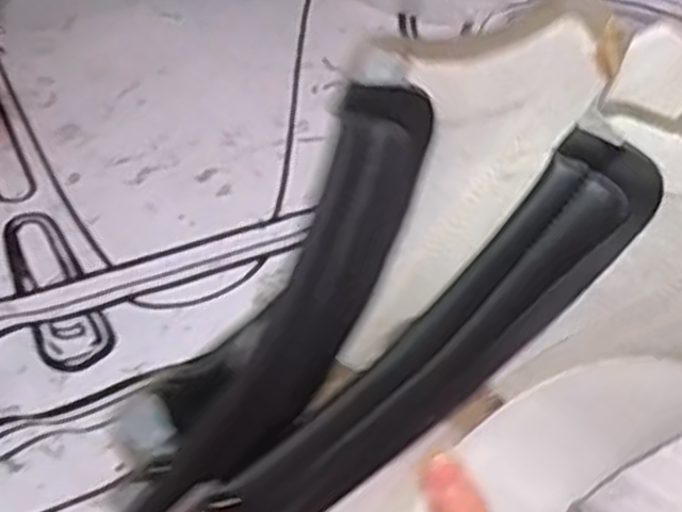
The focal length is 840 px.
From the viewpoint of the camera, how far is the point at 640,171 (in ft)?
1.025

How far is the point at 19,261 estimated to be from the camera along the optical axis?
0.903 meters

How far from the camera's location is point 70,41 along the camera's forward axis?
137.9 cm

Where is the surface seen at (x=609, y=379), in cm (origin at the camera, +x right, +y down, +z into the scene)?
(11.3, 5.2, 33.9)

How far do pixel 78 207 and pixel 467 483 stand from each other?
0.731 m

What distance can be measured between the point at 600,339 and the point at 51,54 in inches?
46.93

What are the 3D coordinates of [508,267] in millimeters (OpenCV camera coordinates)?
(67, 5, 328)

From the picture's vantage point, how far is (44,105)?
1194 millimetres

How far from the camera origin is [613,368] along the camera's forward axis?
1.104 ft

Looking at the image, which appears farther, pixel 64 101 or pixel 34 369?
pixel 64 101

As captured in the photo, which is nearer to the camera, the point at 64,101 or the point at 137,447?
the point at 137,447

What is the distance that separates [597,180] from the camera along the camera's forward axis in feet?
1.041

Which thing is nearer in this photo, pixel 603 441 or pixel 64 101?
pixel 603 441

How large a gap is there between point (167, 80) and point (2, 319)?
0.493 m

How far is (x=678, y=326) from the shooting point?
32.4 cm

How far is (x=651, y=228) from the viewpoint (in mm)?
315

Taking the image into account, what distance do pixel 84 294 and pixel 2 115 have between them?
397mm

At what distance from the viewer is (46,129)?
1146 mm

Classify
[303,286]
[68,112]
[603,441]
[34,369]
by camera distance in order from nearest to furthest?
[303,286] → [603,441] → [34,369] → [68,112]

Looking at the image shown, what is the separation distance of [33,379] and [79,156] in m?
0.395

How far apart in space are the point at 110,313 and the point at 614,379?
1.978 ft

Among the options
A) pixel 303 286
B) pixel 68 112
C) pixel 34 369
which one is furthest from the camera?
pixel 68 112

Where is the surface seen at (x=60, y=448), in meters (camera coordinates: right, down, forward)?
(-0.220, 0.155, 0.698)
